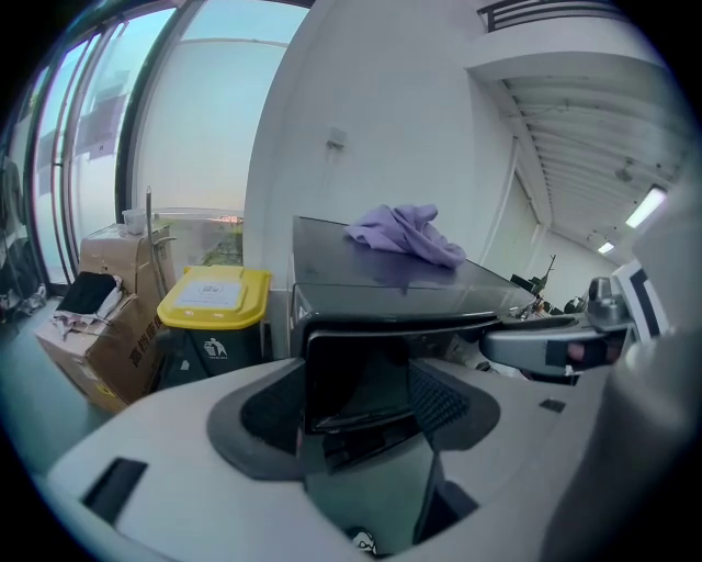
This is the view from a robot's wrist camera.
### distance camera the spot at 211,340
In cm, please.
44.0 cm, roughly.

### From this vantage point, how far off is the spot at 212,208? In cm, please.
75.7 cm, roughly.

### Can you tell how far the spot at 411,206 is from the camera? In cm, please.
That's 27.1 cm.

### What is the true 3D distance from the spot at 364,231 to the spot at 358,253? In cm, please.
Close to 12.5 cm.

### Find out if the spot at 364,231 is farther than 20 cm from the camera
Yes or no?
Yes

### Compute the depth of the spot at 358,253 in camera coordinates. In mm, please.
The camera is 173 mm from the spot at 358,253.

